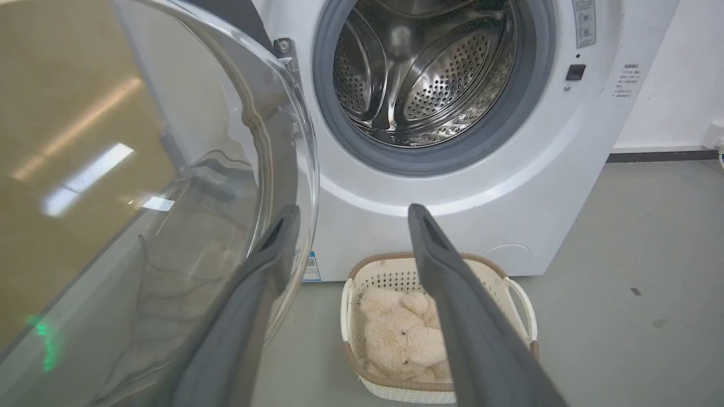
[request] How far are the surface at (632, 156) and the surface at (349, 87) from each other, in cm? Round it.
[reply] 112 cm
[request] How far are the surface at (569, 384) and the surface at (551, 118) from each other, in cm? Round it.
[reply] 49 cm
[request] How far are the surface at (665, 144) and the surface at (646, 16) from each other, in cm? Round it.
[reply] 103 cm
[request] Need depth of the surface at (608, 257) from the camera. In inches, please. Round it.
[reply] 28 in
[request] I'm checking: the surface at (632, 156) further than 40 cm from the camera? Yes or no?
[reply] yes
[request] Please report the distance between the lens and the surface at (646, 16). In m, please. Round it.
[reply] 0.33 m
